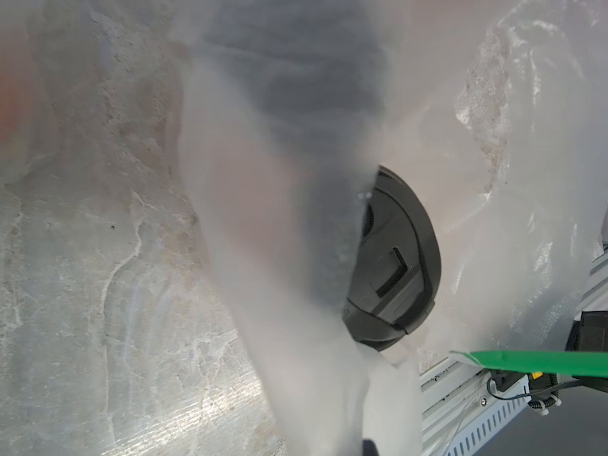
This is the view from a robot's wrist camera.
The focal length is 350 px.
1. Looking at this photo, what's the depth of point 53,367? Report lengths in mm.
265 mm
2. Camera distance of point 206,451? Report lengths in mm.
293 mm
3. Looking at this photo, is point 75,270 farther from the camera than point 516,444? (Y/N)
N
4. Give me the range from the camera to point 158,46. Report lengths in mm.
302 mm
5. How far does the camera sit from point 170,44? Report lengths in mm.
305 mm
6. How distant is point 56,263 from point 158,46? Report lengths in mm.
168 mm
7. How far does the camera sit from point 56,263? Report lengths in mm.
271 mm
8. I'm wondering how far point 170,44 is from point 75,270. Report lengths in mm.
176 mm
